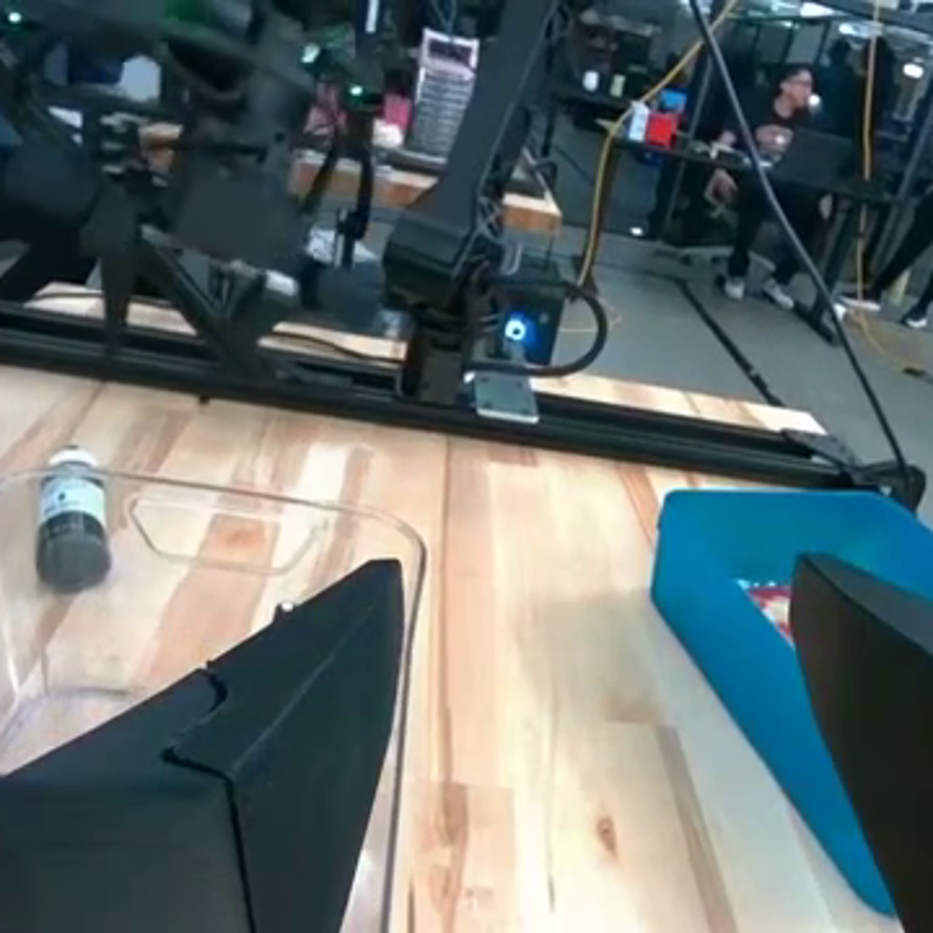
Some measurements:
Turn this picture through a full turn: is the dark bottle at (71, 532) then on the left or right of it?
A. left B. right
A
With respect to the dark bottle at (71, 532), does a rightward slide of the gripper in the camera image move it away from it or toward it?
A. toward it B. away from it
B
